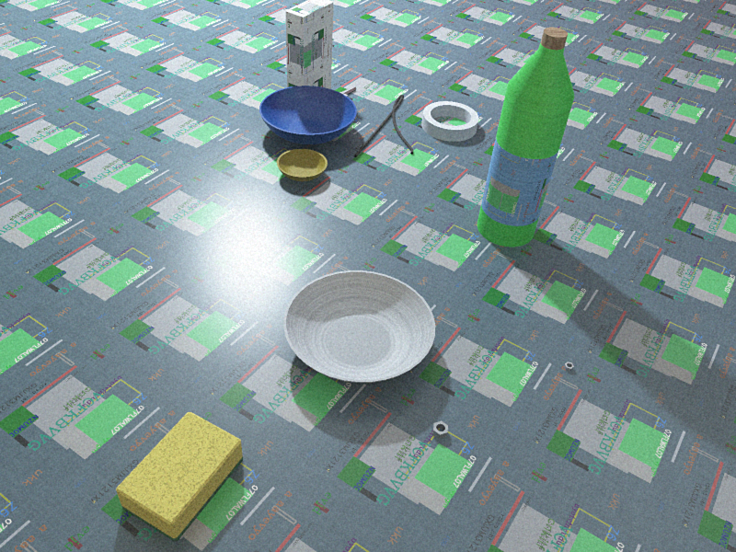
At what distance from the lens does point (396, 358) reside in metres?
0.84

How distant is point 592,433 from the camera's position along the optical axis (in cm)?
78.1

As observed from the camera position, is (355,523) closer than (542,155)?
Yes

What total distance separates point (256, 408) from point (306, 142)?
1.740 ft

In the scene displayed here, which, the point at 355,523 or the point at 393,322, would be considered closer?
the point at 355,523

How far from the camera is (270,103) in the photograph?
1217 millimetres

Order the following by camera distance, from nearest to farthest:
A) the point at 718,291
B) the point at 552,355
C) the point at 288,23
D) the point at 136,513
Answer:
the point at 136,513
the point at 552,355
the point at 718,291
the point at 288,23

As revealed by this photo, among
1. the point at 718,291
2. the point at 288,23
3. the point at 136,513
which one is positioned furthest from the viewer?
the point at 288,23

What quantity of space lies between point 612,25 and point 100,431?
4.950ft

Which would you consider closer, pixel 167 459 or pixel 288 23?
pixel 167 459

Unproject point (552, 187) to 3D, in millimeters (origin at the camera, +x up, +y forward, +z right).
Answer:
(149, 1141, 310)

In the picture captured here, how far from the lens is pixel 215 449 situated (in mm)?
693

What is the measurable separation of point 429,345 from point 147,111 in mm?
743

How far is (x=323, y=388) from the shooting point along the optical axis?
0.80m

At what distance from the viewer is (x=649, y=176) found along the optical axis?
118.5 cm

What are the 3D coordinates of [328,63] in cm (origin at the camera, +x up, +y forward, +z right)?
(40.6, 130.1, -7.5)

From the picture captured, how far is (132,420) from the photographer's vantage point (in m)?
0.76

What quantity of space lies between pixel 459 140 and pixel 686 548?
768 millimetres

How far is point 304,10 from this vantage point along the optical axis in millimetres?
1191

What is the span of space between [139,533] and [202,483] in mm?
78

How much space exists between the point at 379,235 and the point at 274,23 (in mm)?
780

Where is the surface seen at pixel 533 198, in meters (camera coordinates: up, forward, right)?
(0.110, 0.961, 0.233)

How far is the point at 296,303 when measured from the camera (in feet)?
2.81
